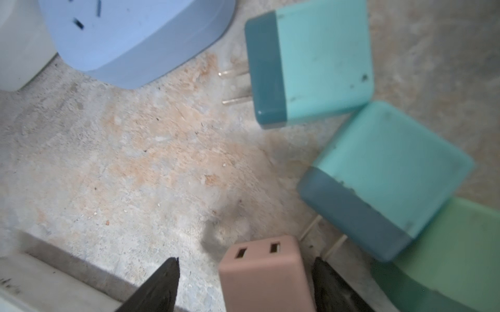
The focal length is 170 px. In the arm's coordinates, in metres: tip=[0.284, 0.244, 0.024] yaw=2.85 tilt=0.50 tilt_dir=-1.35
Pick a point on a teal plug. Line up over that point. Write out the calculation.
Teal plug: pixel (310, 51)
Going straight down, the gripper lands at: (238, 268)
Error right in the image ≈ 0.033 m
Error up in the image ≈ 0.092 m
Image right, in the arm's axes = (cos(yaw), sin(yaw)) = (cos(2.85), sin(2.85)) = (-0.958, 0.287)
Image up, in the arm's axes = (-sin(yaw), cos(yaw)) = (-0.287, -0.958)
Move = error right × image right + error up × image up = 0.033 × (-0.958, 0.287) + 0.092 × (-0.287, -0.958) = (-0.058, -0.079) m
Goal = tip + move = (0.284, 0.244) + (-0.058, -0.079) = (0.226, 0.165) m
Length of the move = √((-0.058)² + (-0.079)²) = 0.098 m
Lined up before the move (within 0.02 m)? 0.098 ≥ 0.02, so no
